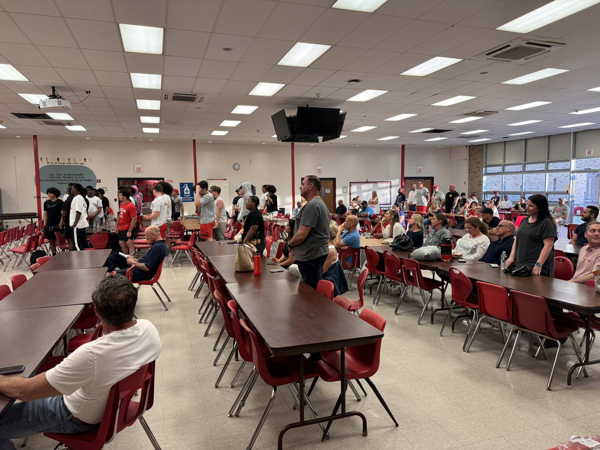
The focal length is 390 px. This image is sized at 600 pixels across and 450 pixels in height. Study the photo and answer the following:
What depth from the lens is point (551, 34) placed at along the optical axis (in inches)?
180

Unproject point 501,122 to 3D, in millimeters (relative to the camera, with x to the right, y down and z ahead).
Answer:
(5672, -2882, 10969)

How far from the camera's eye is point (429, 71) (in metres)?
6.05

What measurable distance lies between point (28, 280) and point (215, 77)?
389cm

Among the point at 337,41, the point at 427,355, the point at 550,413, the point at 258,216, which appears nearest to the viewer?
the point at 550,413

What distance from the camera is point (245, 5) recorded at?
149 inches

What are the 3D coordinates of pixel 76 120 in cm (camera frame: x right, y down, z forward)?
(-547, -256, 951)

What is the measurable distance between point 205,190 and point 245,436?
6233 mm

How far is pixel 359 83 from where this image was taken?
6598 millimetres

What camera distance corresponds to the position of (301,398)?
2.37 metres

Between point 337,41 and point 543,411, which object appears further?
point 337,41

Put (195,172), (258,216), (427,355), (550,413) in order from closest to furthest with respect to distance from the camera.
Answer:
(550,413)
(427,355)
(258,216)
(195,172)

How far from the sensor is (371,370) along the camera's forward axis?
2.52 m

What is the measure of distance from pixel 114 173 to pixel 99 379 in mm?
13690

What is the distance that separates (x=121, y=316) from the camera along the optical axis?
1833mm

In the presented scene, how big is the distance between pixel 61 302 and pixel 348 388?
2.37 meters

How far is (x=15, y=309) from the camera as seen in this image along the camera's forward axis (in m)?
2.83

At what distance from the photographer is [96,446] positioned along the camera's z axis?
181 cm

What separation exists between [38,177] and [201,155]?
5.48 metres

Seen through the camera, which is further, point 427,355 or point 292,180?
point 292,180

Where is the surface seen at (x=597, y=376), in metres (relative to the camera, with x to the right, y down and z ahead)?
(2.54, 1.30, 3.32)

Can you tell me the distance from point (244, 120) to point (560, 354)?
823cm

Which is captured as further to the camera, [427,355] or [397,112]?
[397,112]
